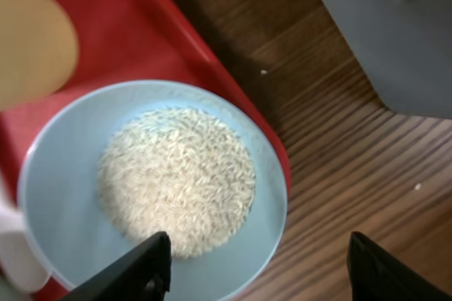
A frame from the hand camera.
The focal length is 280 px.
From the wrist cam's point of view, where is the white spoon at pixel <27, 275> relative to the gripper's aim, horizontally and vertically in inches? Format: JSON Count right and down as positive. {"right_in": -5.6, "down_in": 2.9}
Would the hand remain short of the white spoon at pixel <27, 275> following a 1 inch forward move along its axis? Format: JSON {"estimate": true}
gripper pushed 3 inches where it points... still short of the bowl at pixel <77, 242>? Format: JSON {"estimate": false}
